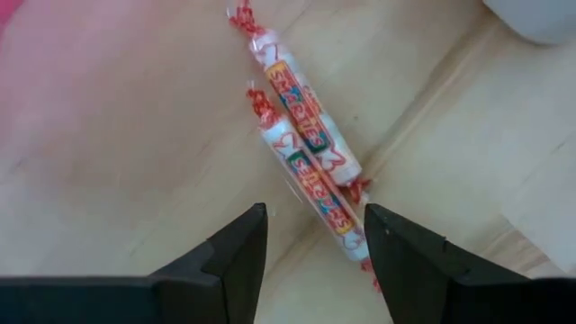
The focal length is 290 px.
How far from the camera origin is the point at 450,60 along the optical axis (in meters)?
0.12

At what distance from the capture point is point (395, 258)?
81 mm

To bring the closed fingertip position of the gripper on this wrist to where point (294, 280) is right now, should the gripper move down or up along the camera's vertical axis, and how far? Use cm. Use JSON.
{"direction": "down", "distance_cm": 3.0}

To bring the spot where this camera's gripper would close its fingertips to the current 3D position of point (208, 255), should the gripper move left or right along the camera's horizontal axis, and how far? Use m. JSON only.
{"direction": "left", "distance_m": 0.029}

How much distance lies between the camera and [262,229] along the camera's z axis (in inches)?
3.63

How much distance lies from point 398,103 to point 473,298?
0.08 m

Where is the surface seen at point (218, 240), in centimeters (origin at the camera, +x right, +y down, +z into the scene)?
(-1.9, 2.0, 7.5)

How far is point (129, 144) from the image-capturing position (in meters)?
0.12

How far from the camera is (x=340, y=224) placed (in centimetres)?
11.4

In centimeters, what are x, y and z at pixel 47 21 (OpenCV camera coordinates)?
(-9.5, -5.6, 11.2)

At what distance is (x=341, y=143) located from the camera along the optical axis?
0.367 ft

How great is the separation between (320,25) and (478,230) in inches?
4.25

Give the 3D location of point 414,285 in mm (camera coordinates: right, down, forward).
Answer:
(31, 30, 71)

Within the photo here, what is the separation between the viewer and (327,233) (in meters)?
0.12

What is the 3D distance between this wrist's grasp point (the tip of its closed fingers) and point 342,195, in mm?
14

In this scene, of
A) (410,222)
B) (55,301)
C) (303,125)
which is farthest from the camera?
(303,125)

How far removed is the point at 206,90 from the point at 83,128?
52 mm

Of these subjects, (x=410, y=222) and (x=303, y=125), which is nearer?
(x=410, y=222)

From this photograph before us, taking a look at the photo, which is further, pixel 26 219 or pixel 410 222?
pixel 26 219

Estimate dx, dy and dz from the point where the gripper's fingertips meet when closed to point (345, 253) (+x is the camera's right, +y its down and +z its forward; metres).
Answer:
(0.013, 0.018, 0.011)

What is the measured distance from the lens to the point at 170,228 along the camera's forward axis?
0.12 m

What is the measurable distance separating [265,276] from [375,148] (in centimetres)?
7.1

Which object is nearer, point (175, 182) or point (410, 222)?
point (410, 222)

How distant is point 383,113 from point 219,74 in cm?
6.8

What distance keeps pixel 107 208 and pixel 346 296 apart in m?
0.11

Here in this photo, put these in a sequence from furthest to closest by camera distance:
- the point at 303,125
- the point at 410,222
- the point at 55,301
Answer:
the point at 303,125, the point at 410,222, the point at 55,301

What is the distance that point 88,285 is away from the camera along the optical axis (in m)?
0.04
